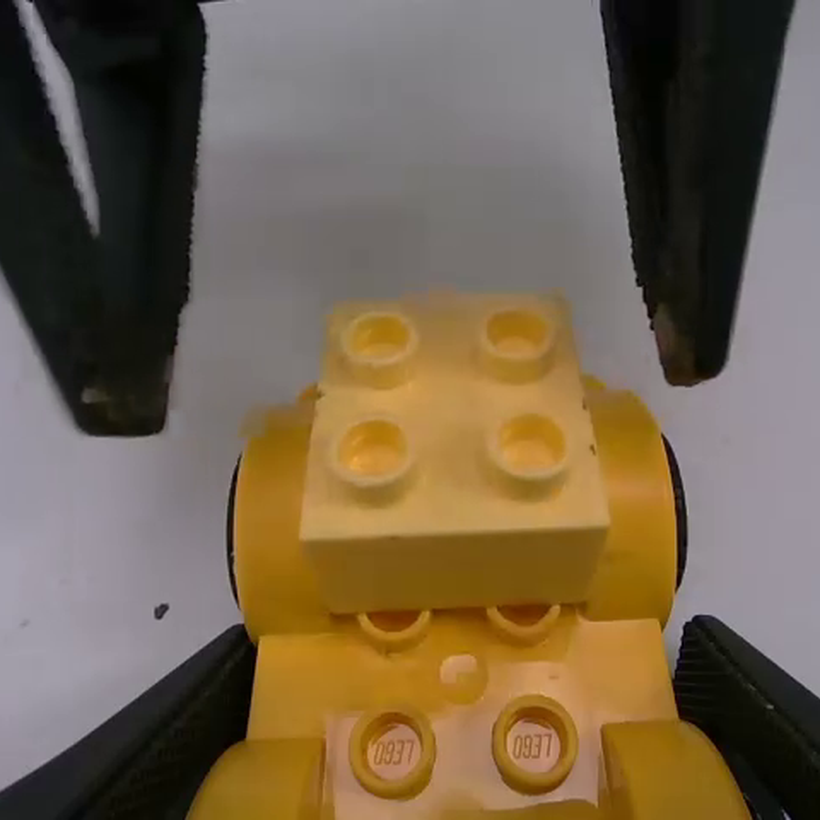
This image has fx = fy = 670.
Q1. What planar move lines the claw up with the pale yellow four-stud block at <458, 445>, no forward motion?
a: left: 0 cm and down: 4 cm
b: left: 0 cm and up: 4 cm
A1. b

